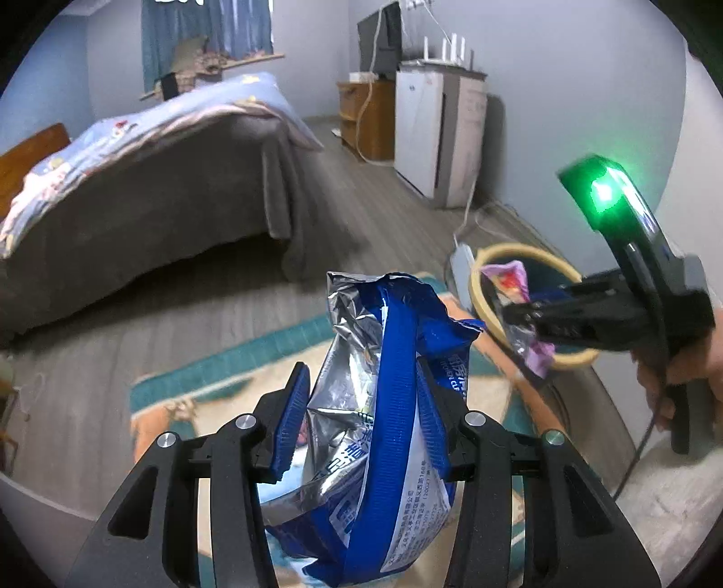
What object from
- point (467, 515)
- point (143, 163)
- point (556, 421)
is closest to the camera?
point (467, 515)

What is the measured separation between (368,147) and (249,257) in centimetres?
102.2

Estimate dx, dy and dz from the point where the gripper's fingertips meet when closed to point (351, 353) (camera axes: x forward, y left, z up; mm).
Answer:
(1, 5, 8)

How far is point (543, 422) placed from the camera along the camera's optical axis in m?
0.26

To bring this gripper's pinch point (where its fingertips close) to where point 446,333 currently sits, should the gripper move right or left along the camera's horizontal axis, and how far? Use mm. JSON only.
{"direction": "right", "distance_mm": 45}

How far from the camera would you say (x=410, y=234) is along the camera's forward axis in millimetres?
952

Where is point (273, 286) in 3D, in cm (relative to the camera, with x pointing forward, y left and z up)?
(77.9, 25.7, 3.6)

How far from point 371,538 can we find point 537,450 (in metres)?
0.07

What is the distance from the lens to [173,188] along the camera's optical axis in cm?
55.5

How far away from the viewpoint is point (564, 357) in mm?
291

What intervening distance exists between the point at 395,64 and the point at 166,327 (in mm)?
1530

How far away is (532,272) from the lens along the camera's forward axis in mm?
470

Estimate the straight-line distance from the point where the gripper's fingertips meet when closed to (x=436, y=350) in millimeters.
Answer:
40

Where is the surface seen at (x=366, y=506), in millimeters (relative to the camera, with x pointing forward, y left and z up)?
(83, -2, -78)

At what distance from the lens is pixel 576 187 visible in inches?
4.09

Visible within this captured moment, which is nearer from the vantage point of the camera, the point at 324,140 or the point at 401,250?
the point at 401,250

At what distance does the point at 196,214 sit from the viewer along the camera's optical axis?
2.016 ft

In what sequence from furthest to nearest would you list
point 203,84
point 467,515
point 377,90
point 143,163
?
1. point 203,84
2. point 377,90
3. point 143,163
4. point 467,515

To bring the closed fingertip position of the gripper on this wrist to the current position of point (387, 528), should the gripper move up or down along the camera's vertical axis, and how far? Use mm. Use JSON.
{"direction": "down", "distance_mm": 51}

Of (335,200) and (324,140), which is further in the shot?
(324,140)

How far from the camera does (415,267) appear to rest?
32.54 inches

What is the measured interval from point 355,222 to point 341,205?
0.540ft

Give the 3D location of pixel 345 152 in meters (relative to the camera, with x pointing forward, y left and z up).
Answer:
(1.686, 0.115, 0.985)

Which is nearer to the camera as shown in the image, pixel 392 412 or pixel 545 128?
pixel 392 412

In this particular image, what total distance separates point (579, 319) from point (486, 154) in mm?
1142

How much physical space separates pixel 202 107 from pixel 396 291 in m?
0.73

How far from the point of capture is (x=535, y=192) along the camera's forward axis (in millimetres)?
801
